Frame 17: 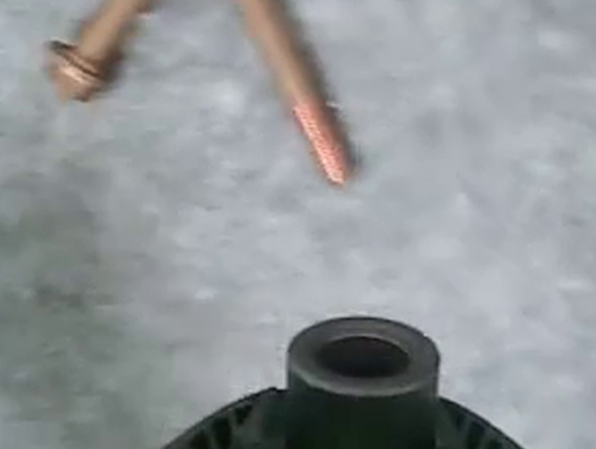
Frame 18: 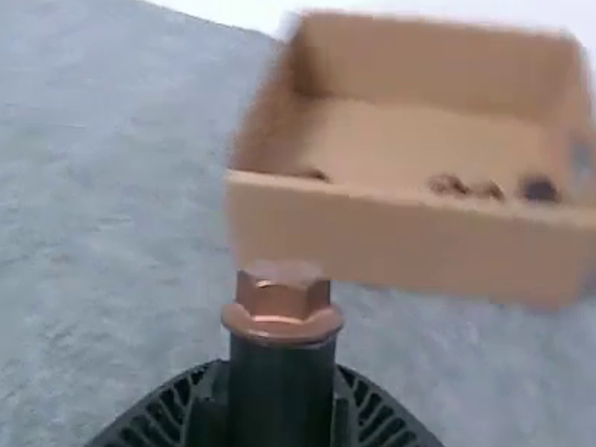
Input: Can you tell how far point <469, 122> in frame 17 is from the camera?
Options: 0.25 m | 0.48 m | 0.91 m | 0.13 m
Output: 0.25 m
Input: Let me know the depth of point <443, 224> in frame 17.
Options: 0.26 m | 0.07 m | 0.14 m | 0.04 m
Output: 0.26 m
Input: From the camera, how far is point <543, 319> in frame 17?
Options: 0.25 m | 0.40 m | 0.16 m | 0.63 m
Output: 0.25 m
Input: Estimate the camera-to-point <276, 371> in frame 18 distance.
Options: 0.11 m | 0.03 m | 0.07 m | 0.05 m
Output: 0.11 m
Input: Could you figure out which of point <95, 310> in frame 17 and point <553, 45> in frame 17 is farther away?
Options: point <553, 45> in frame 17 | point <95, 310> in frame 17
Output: point <95, 310> in frame 17
